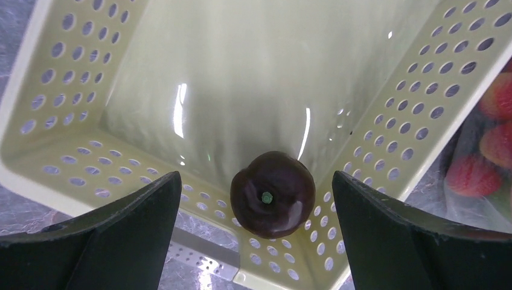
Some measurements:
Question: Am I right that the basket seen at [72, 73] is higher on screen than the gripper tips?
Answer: Yes

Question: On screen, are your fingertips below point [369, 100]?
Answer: Yes

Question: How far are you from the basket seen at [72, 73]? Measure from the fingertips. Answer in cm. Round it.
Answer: Roughly 12 centimeters

